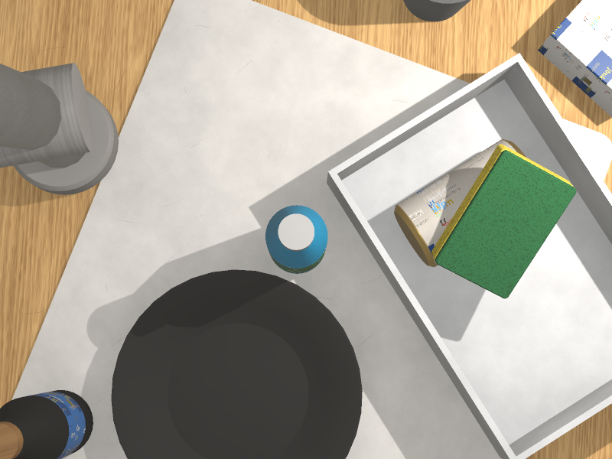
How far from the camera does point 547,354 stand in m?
1.118

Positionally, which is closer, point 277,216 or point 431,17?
point 277,216

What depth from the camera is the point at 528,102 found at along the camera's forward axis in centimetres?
111.2

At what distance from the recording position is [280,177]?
3.727 ft

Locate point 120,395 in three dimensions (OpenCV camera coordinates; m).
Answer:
(-0.168, 0.150, 1.095)

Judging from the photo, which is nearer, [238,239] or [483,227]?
[483,227]

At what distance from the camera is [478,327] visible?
3.676 ft

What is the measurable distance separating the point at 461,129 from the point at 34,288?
42.6 cm

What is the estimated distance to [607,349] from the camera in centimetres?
111.9

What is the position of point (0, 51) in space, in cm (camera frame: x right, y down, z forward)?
(-29.0, -16.9, 114.9)

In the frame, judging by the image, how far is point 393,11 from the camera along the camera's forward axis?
115.4 centimetres

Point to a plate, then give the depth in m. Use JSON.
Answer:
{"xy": [236, 374], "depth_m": 1.115}

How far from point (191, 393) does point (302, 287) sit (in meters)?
0.141

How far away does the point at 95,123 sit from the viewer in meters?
1.105

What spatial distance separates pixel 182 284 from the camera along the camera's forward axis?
1102mm

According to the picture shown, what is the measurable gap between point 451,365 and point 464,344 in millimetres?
77

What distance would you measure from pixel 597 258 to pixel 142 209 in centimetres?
42.7
